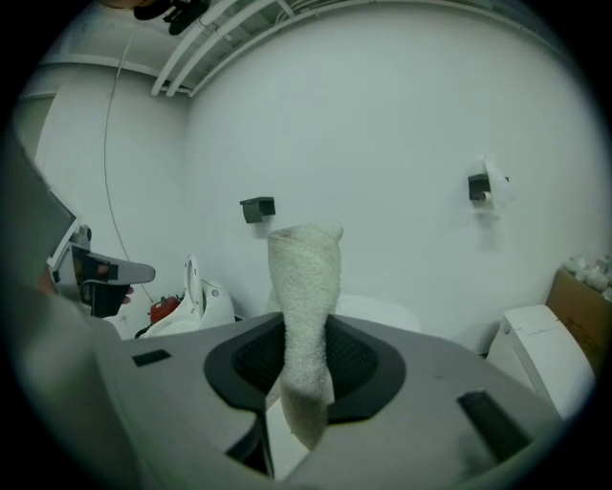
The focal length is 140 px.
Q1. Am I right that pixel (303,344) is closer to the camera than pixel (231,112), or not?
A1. yes

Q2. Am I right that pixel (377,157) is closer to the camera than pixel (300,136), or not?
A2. yes

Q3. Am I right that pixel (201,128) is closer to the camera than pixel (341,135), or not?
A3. no

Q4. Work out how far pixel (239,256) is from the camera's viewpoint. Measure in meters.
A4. 1.064 meters

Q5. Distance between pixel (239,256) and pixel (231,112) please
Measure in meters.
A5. 1.187 meters

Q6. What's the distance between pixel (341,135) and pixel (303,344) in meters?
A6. 0.793 meters

